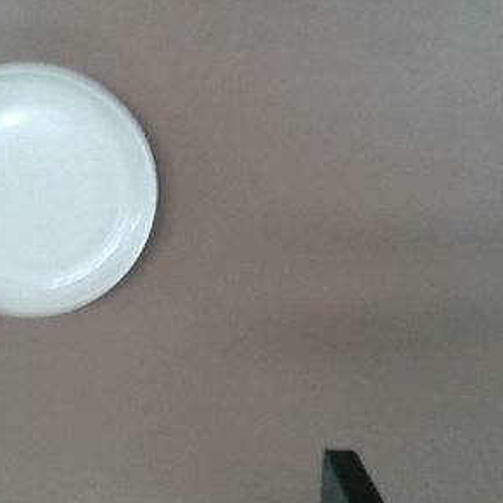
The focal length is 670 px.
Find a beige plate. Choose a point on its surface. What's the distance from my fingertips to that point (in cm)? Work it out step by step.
Where the fingertips would meet: at (131, 464), depth: about 16.4 cm
Beige plate: at (31, 191), depth: about 54.7 cm
Forward = object depth - fingertip depth = 54.7 - 16.4 = 38.3 cm
Right of the fingertips: about -10.6 cm
Down from the fingertips: about -8.4 cm
Total distance = sqrt(forward^2 + right^2 + down^2) = sqrt(38.3^2 + (-10.6)^2 + (-8.4)^2) = 40.6 cm
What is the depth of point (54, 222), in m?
0.55
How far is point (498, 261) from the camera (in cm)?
58.2
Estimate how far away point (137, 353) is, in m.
0.58
